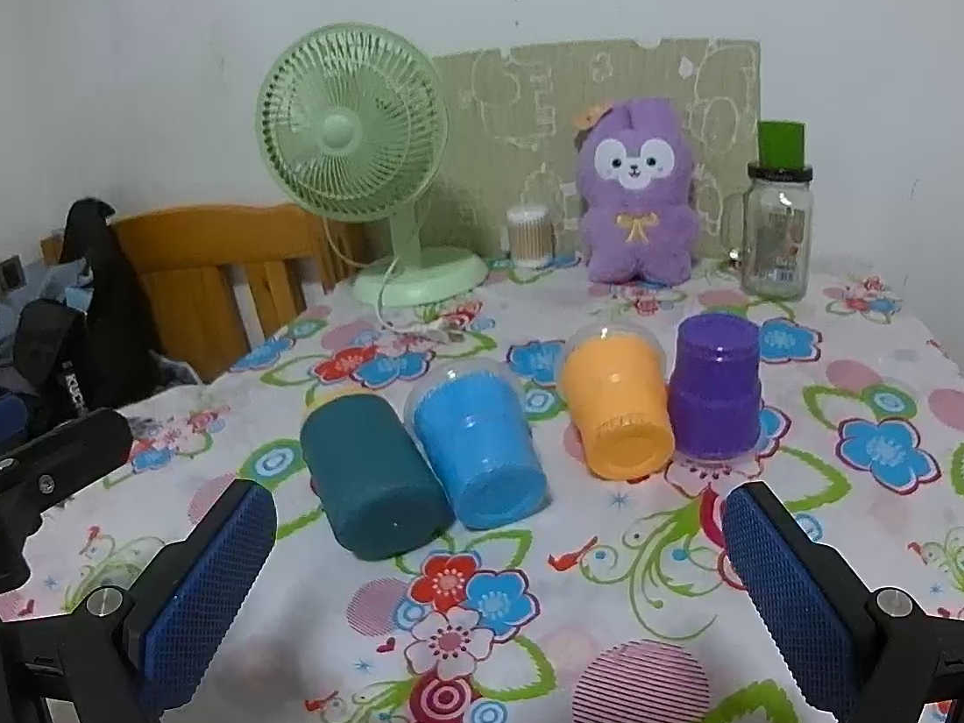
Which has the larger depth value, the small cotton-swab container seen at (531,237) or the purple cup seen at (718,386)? Looks like the small cotton-swab container.
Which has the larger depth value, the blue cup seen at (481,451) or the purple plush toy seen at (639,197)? Looks like the purple plush toy.
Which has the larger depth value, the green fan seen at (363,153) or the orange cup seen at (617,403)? Looks like the green fan.
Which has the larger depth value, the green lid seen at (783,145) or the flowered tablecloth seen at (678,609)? Looks like the green lid.
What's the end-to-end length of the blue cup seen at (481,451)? close to 3.5 inches
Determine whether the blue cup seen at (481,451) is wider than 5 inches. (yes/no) no
